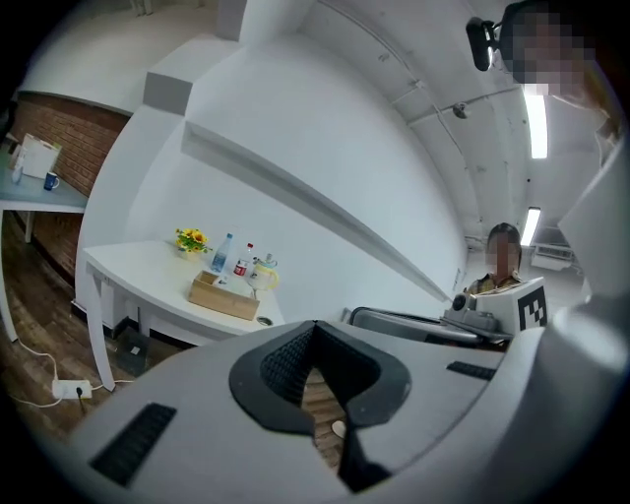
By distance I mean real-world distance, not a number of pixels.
> Measure how far pixel (363,262) and pixel (441,311) are from each other. Reply in plain English.
Somewhere around 339.3 cm.
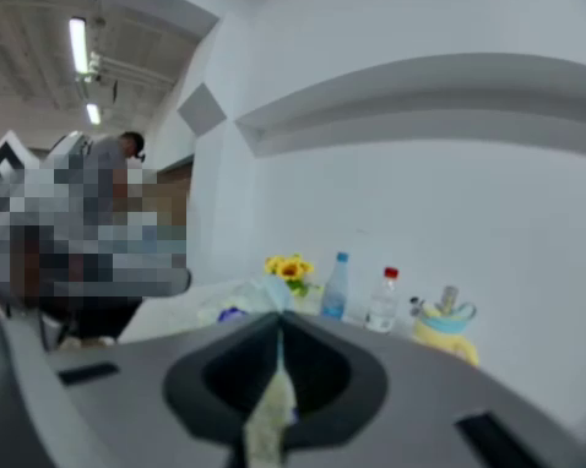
> Measure how far pixel (227,283) and pixel (441,281) are from each other. Reply in plain English.
Somewhere around 71.4 cm.
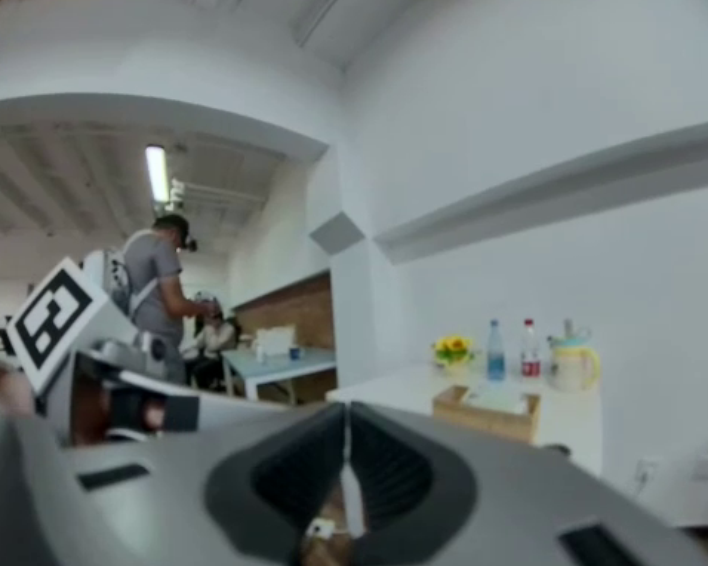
> Measure how far pixel (251,197) and pixel (239,168) are from each other. Reply in plain English.
Somewhere around 45.4 cm.
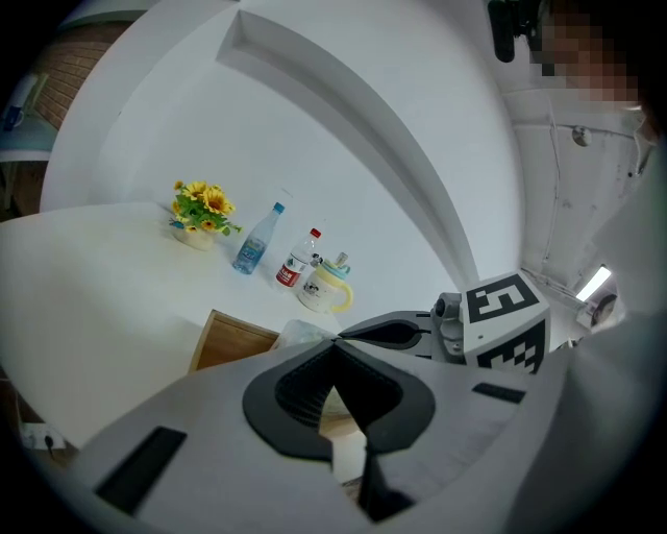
> Measure how far pixel (340,266) and pixel (254,299) are from each other. Reply in plain English.
Somewhere around 28.8 cm.
